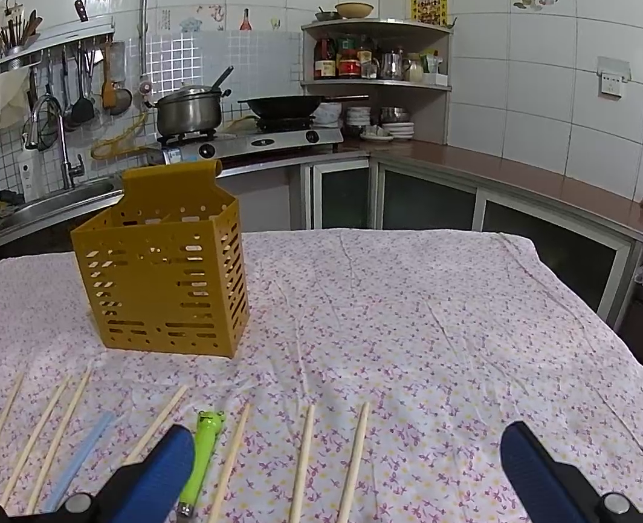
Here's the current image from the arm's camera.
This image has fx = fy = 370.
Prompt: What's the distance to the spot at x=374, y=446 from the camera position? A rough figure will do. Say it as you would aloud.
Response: Twenty-four centimetres.

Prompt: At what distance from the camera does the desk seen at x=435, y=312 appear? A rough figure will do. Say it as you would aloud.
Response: Thirty-nine centimetres.

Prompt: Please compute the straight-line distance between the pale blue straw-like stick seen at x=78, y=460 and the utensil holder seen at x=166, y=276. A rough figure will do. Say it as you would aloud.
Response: Seventeen centimetres.

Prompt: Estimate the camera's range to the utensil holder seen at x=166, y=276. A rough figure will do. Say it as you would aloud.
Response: Thirty centimetres.

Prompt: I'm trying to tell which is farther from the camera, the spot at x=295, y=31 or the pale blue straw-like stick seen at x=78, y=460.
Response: The spot at x=295, y=31.

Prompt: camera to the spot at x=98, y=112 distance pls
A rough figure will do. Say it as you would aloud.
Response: One hundred twenty-six centimetres.

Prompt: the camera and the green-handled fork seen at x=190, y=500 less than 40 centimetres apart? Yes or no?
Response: Yes.

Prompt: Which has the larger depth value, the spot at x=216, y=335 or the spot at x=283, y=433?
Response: The spot at x=216, y=335.

